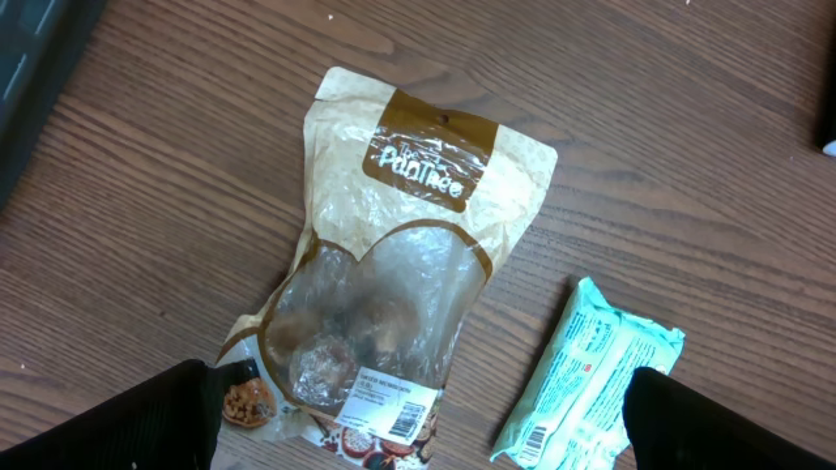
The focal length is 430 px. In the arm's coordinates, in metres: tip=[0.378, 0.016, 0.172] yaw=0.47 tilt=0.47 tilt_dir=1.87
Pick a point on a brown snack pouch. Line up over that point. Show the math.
Brown snack pouch: pixel (391, 248)
Where the gripper would land: (395, 297)
Gap right in the picture: about -0.003 m
Gap up in the picture: about 0.028 m
Picture right, in the arm's axes = (cos(yaw), sin(yaw)) = (cos(0.47), sin(0.47)) = (0.892, 0.453)
Picture up, in the arm's axes = (-sin(yaw), cos(yaw)) = (-0.453, 0.892)
Move = gap right * picture right + gap up * picture up = -0.003 * (0.892, 0.453) + 0.028 * (-0.453, 0.892) = (-0.015, 0.024) m
Target = tip + move = (0.378, 0.016) + (-0.015, 0.024) = (0.363, 0.040) m
Length of the move = sqrt((-0.015)^2 + 0.024^2) = 0.028 m
Lined up before moving (within 0.02 m)? 0.028 >= 0.02, so no
